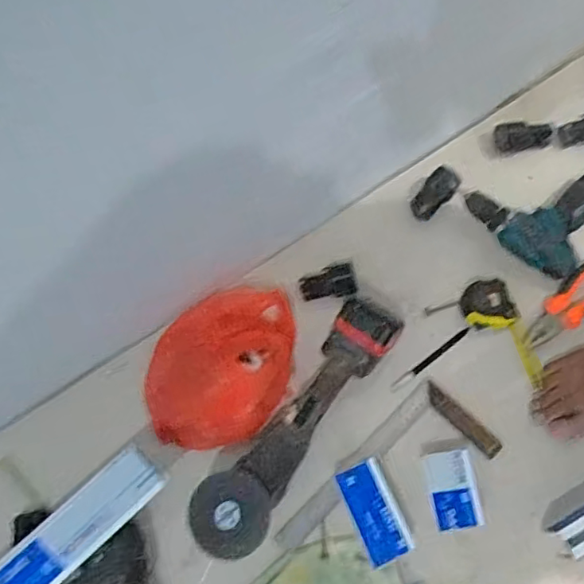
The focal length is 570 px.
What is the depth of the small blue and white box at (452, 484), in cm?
73.9
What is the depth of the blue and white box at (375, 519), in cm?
72.6
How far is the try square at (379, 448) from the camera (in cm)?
75.9
